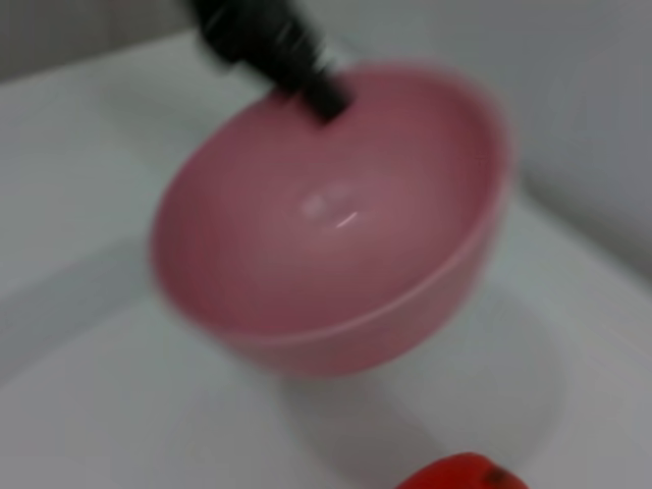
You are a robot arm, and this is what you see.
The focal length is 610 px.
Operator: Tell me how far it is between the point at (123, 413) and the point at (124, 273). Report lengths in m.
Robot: 0.132 meters.
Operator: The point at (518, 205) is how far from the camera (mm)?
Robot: 585 millimeters.
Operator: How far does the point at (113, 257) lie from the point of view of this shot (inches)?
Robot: 20.9 inches.
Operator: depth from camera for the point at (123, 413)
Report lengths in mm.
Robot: 427 millimeters.
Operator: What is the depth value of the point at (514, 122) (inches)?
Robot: 22.4 inches.
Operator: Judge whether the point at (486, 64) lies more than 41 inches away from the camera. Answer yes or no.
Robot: No.
